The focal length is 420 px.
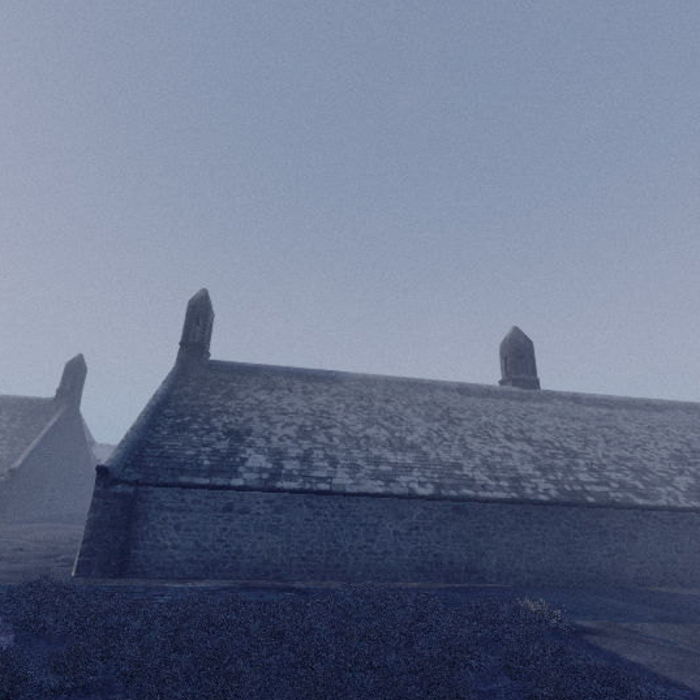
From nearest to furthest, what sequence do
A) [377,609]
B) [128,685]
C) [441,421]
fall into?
[128,685]
[377,609]
[441,421]

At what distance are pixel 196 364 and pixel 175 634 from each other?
1540cm

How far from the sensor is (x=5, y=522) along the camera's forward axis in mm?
26046

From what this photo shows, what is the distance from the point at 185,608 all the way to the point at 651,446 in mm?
22488

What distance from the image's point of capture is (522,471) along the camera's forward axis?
17.7m

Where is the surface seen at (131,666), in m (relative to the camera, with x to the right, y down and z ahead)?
(-3.35, 4.86, 6.31)

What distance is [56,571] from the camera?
13160 mm

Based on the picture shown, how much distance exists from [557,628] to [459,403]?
12.9 metres

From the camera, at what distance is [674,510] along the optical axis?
1713cm

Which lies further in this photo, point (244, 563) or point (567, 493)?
point (567, 493)

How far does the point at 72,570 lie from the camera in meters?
13.5

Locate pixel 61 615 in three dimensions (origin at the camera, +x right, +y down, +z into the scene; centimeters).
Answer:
(-550, 510, 782)

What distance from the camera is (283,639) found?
732 cm

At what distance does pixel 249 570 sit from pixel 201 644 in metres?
7.67

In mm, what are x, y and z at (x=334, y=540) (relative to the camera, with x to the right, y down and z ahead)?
(-569, 6654, 14558)

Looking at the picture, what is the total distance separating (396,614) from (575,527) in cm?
1024

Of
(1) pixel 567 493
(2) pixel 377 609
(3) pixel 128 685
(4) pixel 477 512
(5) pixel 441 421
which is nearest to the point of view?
(3) pixel 128 685

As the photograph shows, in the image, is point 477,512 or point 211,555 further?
point 477,512

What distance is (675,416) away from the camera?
25.1m

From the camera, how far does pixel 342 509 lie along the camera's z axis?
1492 centimetres

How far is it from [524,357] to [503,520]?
42.0ft

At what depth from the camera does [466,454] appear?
59.5 feet

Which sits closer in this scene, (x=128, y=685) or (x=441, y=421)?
(x=128, y=685)
